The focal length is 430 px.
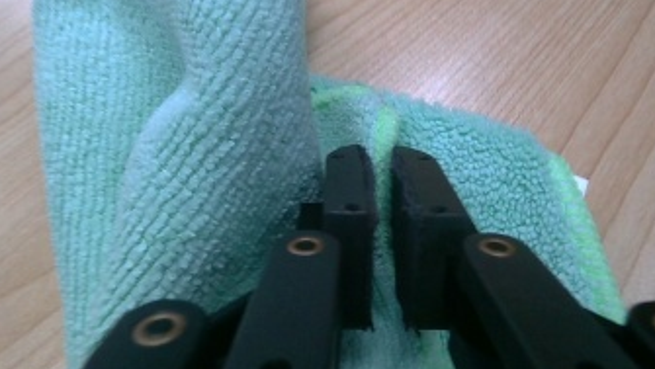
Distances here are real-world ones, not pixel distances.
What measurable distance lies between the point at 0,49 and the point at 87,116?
73mm

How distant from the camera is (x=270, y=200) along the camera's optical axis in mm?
90

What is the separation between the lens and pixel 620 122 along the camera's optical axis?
12.5 cm

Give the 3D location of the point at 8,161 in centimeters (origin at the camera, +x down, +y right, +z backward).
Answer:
(-0.7, -9.6, -13.3)

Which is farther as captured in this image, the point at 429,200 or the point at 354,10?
the point at 354,10

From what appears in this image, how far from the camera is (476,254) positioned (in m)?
0.070

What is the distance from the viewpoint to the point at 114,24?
0.115 metres

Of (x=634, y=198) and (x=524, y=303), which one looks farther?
(x=634, y=198)

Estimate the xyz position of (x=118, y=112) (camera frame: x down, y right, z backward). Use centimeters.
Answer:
(-1.8, -5.2, -10.9)

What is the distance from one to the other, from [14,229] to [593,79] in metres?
0.180

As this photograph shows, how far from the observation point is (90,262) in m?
0.099

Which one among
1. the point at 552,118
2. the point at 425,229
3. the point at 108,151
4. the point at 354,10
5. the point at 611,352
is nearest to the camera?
the point at 611,352

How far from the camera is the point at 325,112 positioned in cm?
11.7

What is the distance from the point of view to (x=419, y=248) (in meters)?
0.077

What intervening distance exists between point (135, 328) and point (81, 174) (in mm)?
60

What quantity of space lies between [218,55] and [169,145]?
20mm

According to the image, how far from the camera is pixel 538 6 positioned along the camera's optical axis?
0.471 ft

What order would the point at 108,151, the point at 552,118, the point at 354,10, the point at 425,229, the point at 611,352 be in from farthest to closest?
the point at 354,10
the point at 552,118
the point at 108,151
the point at 425,229
the point at 611,352

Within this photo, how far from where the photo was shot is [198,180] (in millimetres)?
83

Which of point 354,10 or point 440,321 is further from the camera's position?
point 354,10

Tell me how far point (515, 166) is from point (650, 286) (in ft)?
0.169

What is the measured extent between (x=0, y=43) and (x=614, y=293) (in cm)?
20.0

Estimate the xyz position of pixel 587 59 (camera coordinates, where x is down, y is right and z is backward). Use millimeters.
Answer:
(-41, 85, -134)
